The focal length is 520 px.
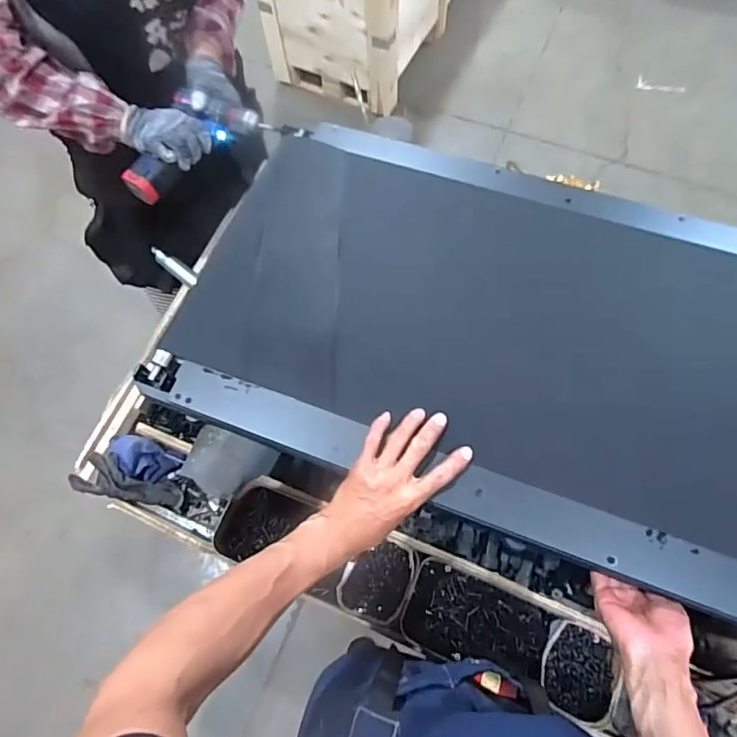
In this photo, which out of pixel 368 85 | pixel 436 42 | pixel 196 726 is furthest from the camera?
pixel 436 42

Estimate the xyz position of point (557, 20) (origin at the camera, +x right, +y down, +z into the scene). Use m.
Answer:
(0.748, -1.379, 2.067)

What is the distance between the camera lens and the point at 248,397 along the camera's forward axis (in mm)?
641

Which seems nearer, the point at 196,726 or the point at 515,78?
the point at 196,726

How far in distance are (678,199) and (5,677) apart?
273.6 cm

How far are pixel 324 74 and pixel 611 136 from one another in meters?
1.087

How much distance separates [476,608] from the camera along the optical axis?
823mm

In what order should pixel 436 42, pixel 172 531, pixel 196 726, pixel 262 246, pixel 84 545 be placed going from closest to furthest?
1. pixel 262 246
2. pixel 172 531
3. pixel 196 726
4. pixel 84 545
5. pixel 436 42

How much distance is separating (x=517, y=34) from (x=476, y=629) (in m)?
2.198

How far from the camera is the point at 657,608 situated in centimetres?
56.1

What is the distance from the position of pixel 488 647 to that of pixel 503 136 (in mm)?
1811

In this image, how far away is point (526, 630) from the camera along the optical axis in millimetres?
791

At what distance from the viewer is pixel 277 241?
0.714m

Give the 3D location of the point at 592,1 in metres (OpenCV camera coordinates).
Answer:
(0.887, -1.457, 2.071)

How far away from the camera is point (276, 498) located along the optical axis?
90.2 centimetres

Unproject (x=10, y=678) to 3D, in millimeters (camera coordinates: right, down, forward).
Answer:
(-1093, 947, 1594)

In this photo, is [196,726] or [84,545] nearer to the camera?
[196,726]

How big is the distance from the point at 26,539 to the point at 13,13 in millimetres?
1478

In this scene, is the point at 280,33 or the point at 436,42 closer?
the point at 280,33

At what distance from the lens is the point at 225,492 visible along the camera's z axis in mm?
661

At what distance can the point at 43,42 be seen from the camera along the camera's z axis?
2.487 feet

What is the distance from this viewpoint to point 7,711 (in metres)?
1.571

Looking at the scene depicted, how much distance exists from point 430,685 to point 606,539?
0.238 meters
